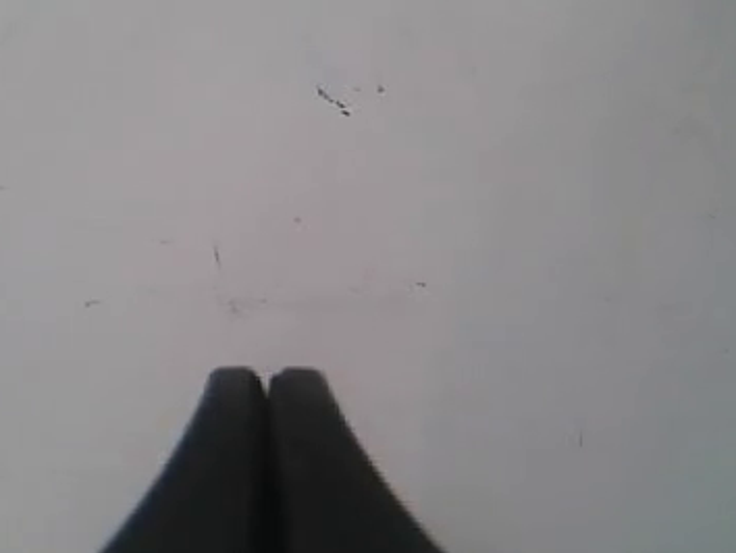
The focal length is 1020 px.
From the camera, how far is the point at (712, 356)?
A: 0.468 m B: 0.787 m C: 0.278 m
C: 0.278 m
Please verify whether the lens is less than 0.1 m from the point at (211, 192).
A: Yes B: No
B: No
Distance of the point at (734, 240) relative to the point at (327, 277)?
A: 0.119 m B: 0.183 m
A: 0.119 m
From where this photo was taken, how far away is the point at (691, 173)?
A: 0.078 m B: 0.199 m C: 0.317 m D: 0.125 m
C: 0.317 m
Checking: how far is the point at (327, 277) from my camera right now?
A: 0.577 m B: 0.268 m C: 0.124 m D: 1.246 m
B: 0.268 m
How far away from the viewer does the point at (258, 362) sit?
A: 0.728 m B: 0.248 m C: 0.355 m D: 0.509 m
B: 0.248 m
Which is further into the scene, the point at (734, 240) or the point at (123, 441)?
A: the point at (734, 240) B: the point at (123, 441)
A: the point at (734, 240)
